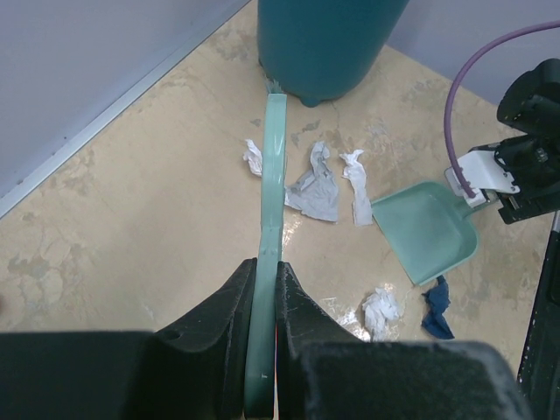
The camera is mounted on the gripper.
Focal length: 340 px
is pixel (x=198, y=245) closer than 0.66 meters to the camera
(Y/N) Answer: Y
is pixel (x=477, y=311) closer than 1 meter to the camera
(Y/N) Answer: Y
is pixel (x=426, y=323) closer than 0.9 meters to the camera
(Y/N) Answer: Y
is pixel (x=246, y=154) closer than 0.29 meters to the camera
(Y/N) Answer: N
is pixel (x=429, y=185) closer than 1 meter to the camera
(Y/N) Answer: Y
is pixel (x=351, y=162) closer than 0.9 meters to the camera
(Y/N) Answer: Y
